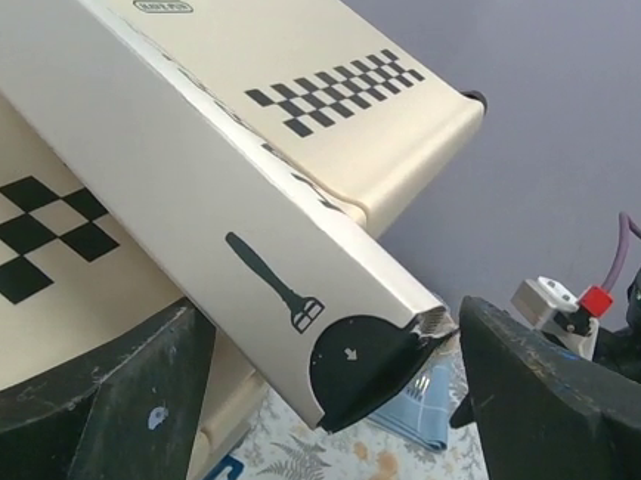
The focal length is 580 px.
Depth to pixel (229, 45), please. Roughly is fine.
approx. 12 inches
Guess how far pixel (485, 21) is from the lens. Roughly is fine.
approx. 31 inches
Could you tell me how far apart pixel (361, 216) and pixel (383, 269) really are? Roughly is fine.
approx. 4 inches
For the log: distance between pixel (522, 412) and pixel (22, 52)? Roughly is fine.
approx. 6 inches
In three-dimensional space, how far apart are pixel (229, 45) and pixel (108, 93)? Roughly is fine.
approx. 7 inches
